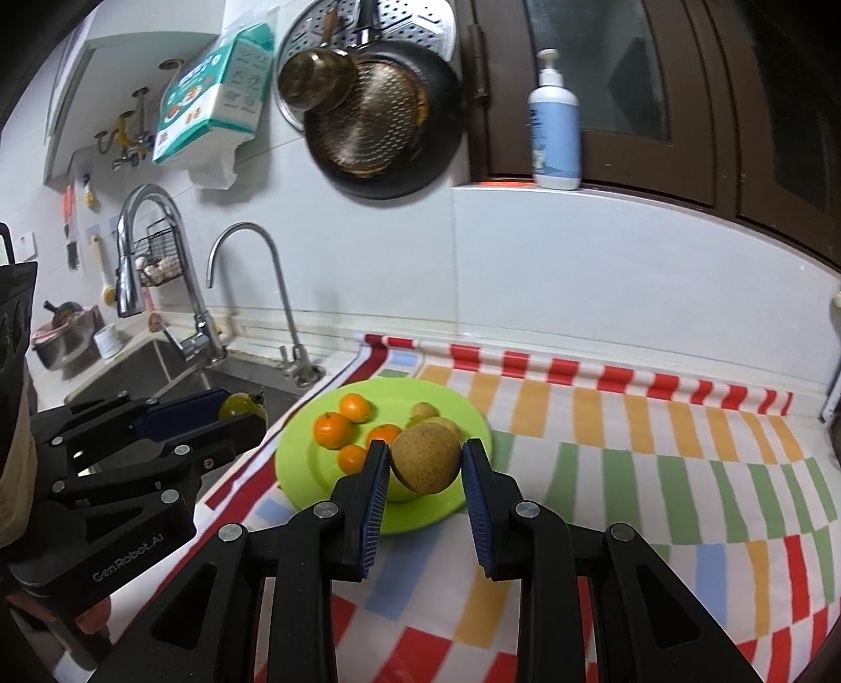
(1) To put the green fruit located at (237, 404) where the small tan fruit located at (427, 451) is, should it go right or left in the photo?
Solution: right
(2) Seen from the camera, does the small tan fruit located at (427, 451) appear farther or closer than the lime green plate located at (308, 471)?
Solution: closer
(3) If the fingers spread to 1 cm, is the small tan fruit located at (427, 451) too wide for them?
Solution: yes
(4) When the lime green plate located at (308, 471) is moved over to the green fruit located at (237, 404), does it end up farther from the camera or closer to it?
Solution: closer
